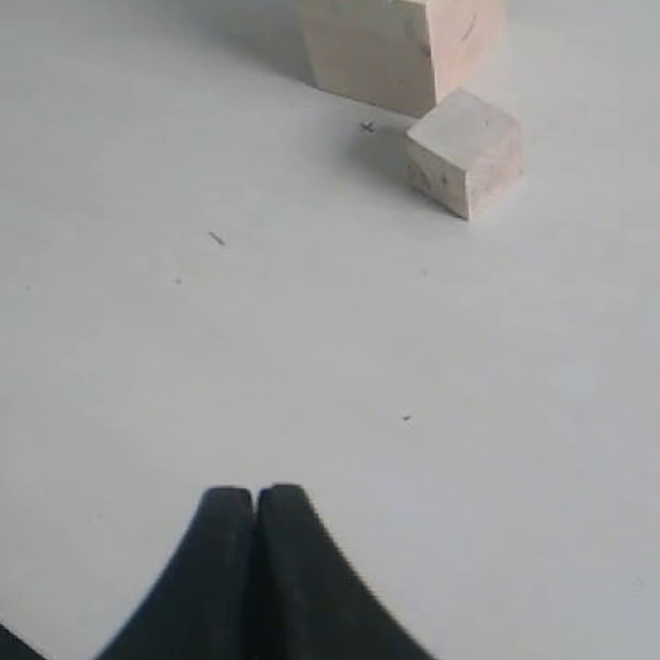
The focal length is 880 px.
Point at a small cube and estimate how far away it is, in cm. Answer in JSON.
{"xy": [464, 149], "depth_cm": 41.8}
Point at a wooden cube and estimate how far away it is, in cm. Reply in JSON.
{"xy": [396, 47], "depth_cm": 45.6}
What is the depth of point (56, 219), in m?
0.524
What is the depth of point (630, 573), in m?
0.338
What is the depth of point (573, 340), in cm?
39.4
